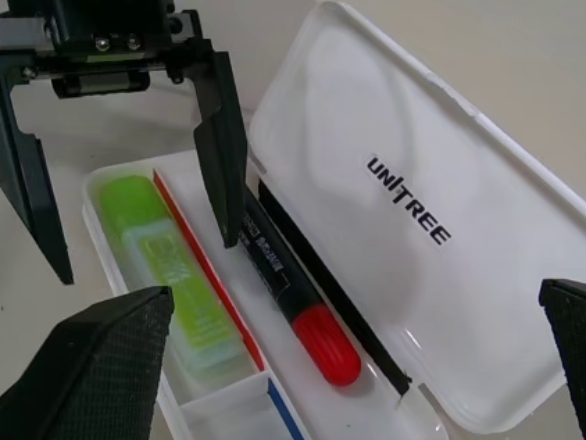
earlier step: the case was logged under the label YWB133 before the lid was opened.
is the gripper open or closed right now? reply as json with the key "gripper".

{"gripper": "open"}

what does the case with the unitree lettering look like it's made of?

white plastic

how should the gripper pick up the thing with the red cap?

grip it gently across its barrel

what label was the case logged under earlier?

the case was logged under the label YWB133.

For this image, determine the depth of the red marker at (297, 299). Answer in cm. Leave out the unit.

23.8

